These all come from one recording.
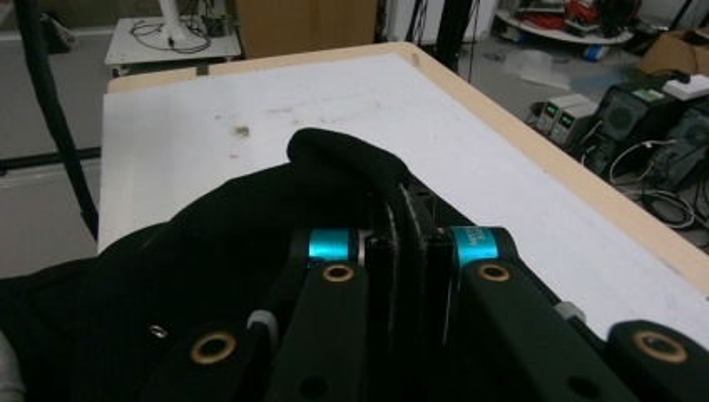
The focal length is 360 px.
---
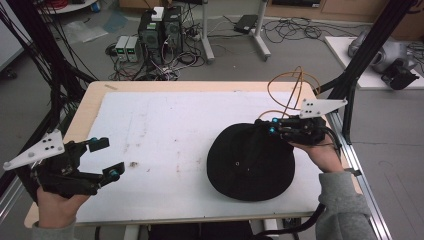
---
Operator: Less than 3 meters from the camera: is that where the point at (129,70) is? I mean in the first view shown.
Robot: yes
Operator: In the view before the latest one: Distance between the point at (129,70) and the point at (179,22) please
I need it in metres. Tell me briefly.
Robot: About 0.4 meters apart.
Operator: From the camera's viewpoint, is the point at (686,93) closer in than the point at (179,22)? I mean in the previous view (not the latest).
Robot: yes
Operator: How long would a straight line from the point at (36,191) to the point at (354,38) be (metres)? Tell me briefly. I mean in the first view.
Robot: About 1.6 meters, straight-line.
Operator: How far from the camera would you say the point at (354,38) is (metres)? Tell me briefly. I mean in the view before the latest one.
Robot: The camera is 2.1 meters from the point at (354,38).
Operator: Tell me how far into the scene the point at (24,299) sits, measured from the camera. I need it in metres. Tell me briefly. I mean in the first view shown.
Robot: 0.4 meters or so.
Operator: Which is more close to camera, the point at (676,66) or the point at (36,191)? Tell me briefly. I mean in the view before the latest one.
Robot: Looks like the point at (36,191).
